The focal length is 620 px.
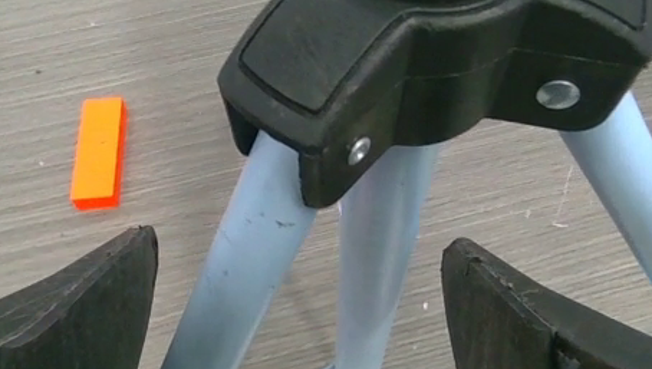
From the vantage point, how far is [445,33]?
3.15 inches

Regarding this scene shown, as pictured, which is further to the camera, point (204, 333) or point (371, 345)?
point (371, 345)

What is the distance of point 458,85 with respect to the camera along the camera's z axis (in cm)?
8.8

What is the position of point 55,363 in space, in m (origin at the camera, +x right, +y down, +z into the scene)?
(-0.041, 0.027, 0.092)

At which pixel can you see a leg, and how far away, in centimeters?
(220, 325), 10.5 centimeters

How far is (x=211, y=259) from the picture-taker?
102 mm

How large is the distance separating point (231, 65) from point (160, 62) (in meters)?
0.374

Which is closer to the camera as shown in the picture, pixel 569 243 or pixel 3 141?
pixel 569 243

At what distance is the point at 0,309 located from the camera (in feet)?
0.314

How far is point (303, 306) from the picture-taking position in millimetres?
339

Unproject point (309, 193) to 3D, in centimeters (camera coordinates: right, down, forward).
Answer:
(-0.2, 0.1, 8.8)

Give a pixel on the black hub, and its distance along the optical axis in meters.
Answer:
(443, 23), 0.079 meters

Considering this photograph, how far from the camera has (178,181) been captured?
381mm

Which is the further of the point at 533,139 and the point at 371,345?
the point at 533,139

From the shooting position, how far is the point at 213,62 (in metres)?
0.433

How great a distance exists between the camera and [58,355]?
9.3 cm

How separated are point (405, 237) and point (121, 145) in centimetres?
28.0

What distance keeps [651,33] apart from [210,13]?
0.410m
